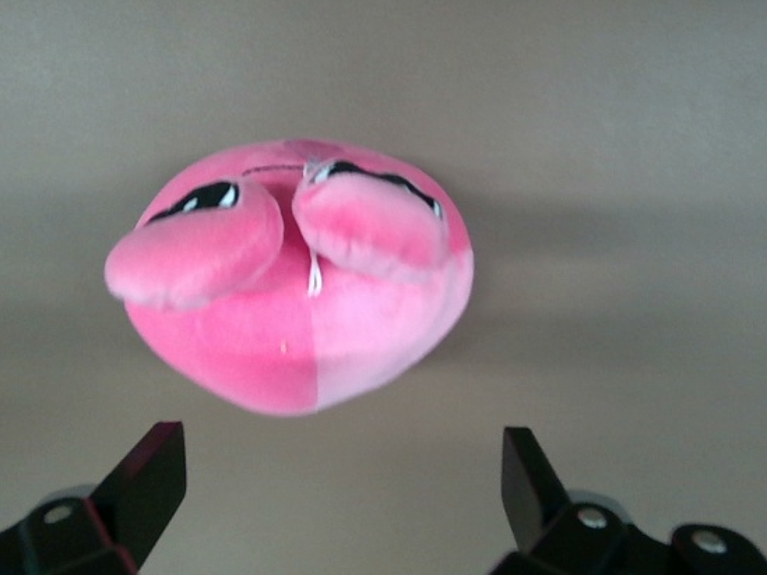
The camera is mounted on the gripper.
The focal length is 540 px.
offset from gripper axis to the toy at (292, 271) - left: 1.1 inches; up: 1.5 inches
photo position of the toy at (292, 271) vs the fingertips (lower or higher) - higher
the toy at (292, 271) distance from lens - 9.1 inches
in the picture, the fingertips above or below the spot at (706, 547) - above
